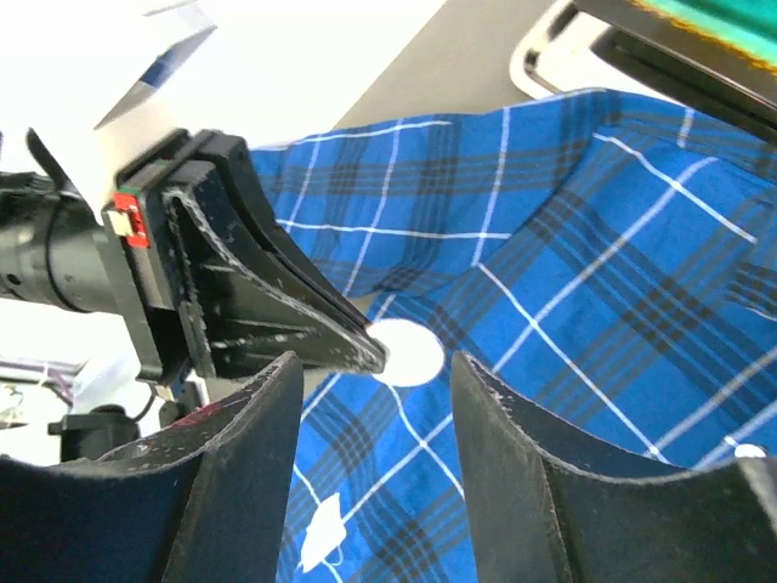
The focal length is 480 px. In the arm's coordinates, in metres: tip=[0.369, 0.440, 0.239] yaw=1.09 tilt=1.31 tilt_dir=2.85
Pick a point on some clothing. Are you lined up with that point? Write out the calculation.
Clothing: pixel (580, 239)
Where the gripper would land, going straight down: (560, 425)
Error right in the image ≈ 0.034 m
Error up in the image ≈ 0.118 m
Image right, in the arm's axes = (cos(yaw), sin(yaw)) = (cos(1.09), sin(1.09)) = (0.462, 0.887)
Image up, in the arm's axes = (-sin(yaw), cos(yaw)) = (-0.887, 0.462)
Move = error right × image right + error up × image up = 0.034 × (0.462, 0.887) + 0.118 × (-0.887, 0.462) = (-0.089, 0.085) m
New position = tip + move = (0.369, 0.440) + (-0.089, 0.085) = (0.280, 0.525) m
Distance to move = √((-0.089)² + 0.085²) = 0.123 m
Lined up (within 0.02 m)? 0.123 ≥ 0.02, so no
